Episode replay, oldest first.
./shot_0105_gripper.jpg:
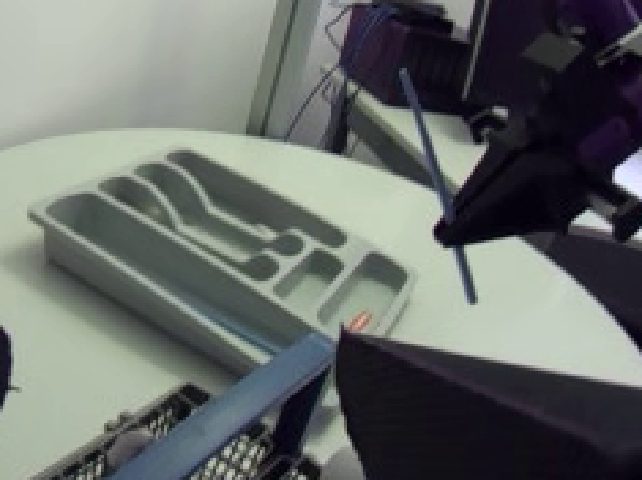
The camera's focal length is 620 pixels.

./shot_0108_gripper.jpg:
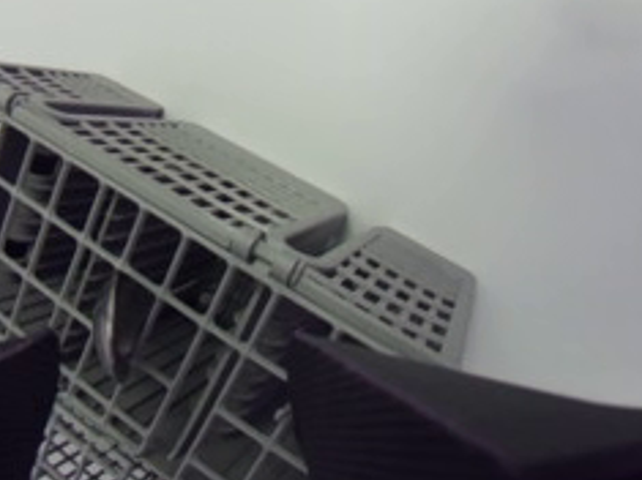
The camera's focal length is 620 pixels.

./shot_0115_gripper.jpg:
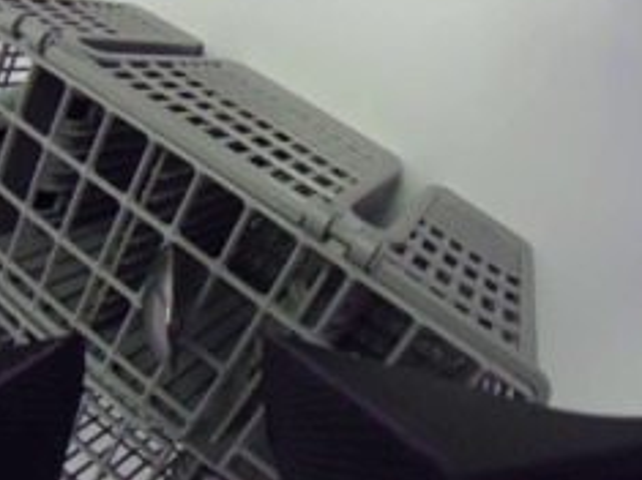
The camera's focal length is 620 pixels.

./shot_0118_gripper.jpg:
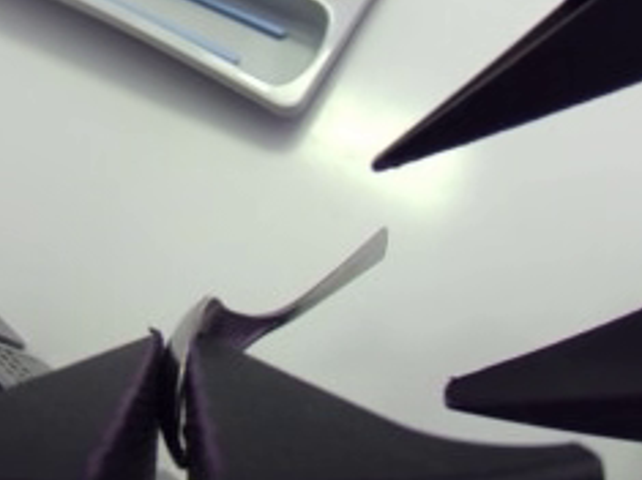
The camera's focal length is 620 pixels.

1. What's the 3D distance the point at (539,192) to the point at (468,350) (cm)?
11.7 cm
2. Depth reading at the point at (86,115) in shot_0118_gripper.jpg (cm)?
39.8 cm
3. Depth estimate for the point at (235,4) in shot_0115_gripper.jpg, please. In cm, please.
24.9 cm
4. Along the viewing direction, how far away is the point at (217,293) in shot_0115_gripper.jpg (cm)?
14.7 cm
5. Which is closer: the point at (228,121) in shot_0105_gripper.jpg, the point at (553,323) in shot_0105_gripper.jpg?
The point at (553,323) in shot_0105_gripper.jpg
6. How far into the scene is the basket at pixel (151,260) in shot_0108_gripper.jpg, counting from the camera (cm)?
16.5 cm
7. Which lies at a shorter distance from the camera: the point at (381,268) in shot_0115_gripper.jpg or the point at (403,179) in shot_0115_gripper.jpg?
The point at (381,268) in shot_0115_gripper.jpg
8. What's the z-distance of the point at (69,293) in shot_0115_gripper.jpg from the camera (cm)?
16.4 cm
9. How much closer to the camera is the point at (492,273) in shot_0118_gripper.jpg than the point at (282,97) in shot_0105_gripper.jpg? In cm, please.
69.1 cm
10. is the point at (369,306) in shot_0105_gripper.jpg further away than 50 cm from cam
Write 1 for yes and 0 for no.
1
